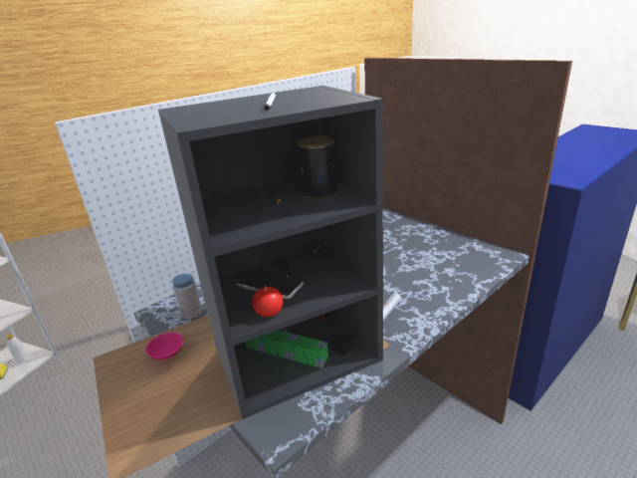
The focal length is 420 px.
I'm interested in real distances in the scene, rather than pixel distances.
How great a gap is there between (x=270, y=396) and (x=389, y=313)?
396 mm

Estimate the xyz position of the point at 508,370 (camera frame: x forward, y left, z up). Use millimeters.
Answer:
(1584, -712, -495)

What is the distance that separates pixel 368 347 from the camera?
1014 millimetres

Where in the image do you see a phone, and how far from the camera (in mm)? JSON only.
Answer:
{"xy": [270, 279], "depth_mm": 940}

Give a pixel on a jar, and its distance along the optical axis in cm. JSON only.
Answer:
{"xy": [186, 296], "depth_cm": 114.5}

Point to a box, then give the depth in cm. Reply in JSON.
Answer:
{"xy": [292, 348], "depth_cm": 97.4}

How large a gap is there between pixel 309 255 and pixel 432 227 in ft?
2.454

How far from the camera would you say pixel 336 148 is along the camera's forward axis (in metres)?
0.893

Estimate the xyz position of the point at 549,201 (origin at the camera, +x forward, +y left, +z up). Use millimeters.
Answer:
(1383, -759, 122)

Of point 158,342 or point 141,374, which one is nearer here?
point 141,374

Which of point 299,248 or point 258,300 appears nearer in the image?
point 258,300

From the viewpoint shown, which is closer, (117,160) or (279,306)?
(279,306)

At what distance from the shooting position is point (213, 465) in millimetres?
1645

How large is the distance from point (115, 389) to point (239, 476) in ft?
2.792

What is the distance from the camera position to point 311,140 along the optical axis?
82.7 cm

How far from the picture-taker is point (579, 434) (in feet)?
5.403

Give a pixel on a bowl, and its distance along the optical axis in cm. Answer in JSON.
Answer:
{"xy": [164, 346], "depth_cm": 108.6}

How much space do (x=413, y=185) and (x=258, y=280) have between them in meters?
0.876

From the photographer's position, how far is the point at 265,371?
0.967 meters

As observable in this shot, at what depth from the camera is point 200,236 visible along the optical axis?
0.674 metres

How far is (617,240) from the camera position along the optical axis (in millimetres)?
1877
